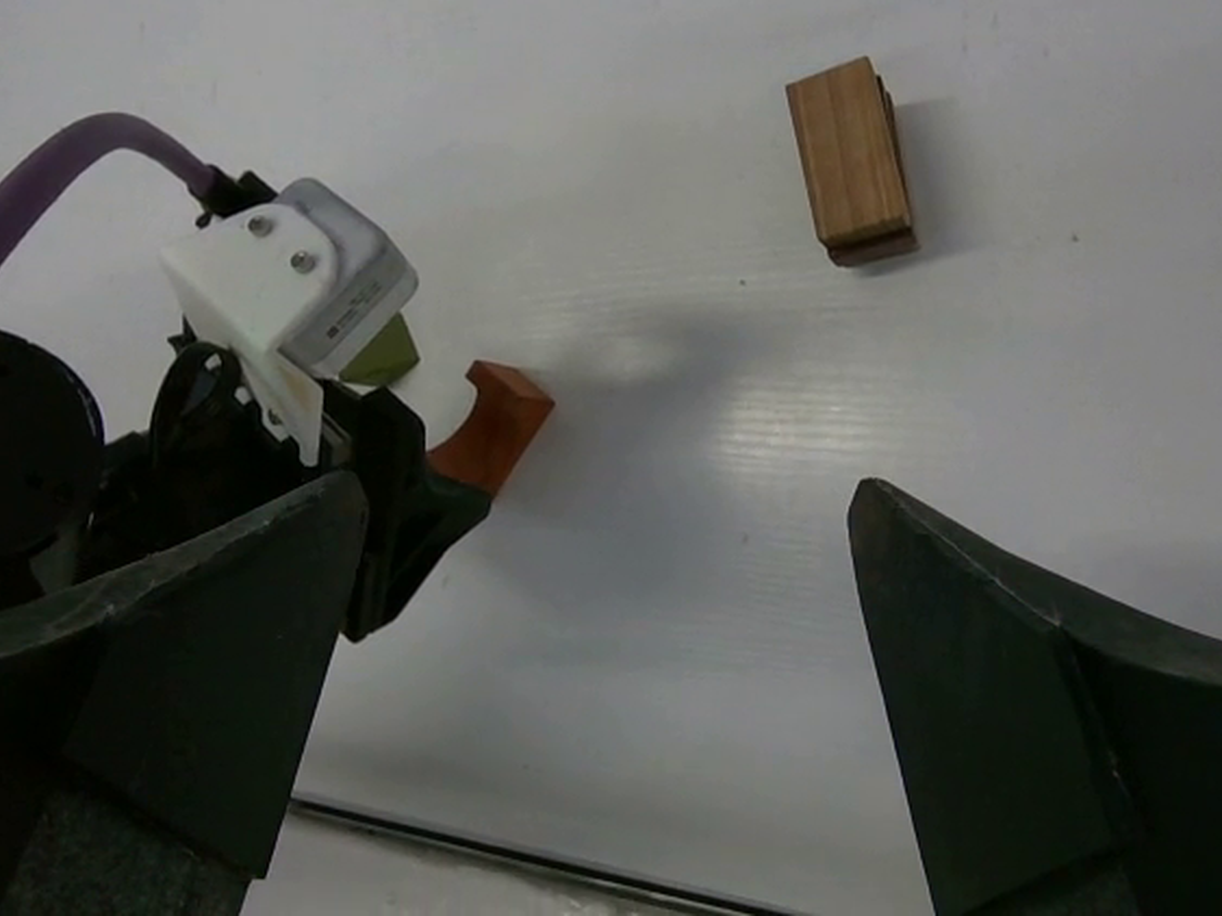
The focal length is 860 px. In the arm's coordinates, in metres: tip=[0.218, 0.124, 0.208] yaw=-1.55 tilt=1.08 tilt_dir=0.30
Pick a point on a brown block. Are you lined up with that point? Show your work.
Brown block: pixel (841, 107)
Where the gripper would land if it went straight down: (854, 504)
Gap right in the picture ≈ 0.010 m
Gap up in the picture ≈ 0.136 m
Picture right, in the arm's axes = (cos(yaw), sin(yaw)) = (cos(-1.55), sin(-1.55)) = (0.021, -1.000)
Picture up, in the arm's axes = (-sin(yaw), cos(yaw)) = (1.000, 0.021)
Move = gap right * picture right + gap up * picture up = 0.010 * (0.021, -1.000) + 0.136 * (1.000, 0.021) = (0.136, -0.007) m
Goal = tip + move = (0.218, 0.124) + (0.136, -0.007) = (0.354, 0.117) m
Distance to move = sqrt(0.136^2 + (-0.007)^2) = 0.136 m
Lined up (within 0.02 m)? 0.136 >= 0.02, so no
